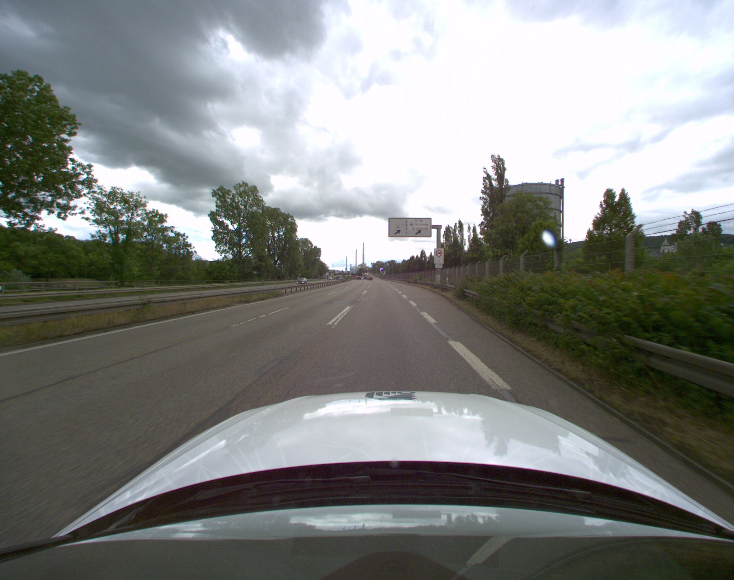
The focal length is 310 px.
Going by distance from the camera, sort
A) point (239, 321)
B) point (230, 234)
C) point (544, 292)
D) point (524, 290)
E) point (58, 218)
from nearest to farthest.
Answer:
1. point (544, 292)
2. point (524, 290)
3. point (239, 321)
4. point (58, 218)
5. point (230, 234)

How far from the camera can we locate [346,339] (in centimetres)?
764

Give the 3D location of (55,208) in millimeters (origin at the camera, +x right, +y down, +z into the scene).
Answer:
(-28007, -7327, 29275)

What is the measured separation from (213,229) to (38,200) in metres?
40.3

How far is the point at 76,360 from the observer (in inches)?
254

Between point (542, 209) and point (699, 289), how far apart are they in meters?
47.8

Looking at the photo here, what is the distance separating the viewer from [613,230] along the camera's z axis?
15.3 m

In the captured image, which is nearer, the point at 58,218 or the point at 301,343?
the point at 301,343

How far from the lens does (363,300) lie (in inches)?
771

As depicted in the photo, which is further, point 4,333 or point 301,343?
point 4,333

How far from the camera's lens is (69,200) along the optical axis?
31.7 meters

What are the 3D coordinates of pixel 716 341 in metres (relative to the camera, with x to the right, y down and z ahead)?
(3.41, 0.49, 2.79)

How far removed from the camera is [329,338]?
767 cm

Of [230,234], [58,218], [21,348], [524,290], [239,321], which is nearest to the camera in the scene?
[524,290]

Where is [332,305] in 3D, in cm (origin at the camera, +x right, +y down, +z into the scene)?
(-179, 81, 1662)

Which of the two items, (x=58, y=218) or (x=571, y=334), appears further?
(x=58, y=218)

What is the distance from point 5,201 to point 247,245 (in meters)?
49.2

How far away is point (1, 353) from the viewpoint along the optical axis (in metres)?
7.39

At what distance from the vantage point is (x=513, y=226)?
4296 cm

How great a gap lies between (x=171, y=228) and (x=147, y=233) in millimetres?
3606

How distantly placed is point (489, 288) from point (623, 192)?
10141mm

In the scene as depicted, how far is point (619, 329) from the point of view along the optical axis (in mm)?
3706

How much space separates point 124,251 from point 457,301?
44199 millimetres
